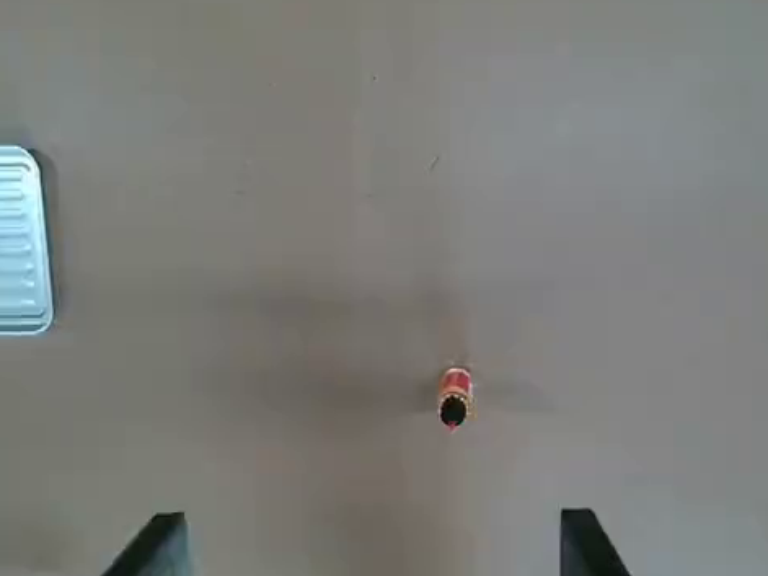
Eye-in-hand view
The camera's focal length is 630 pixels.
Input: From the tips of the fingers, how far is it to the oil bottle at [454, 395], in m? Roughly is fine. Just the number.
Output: 0.42
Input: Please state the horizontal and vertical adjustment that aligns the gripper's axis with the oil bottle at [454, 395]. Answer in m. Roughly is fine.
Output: right by 0.04, down by 0.08
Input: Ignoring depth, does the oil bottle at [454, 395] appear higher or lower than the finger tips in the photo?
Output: higher
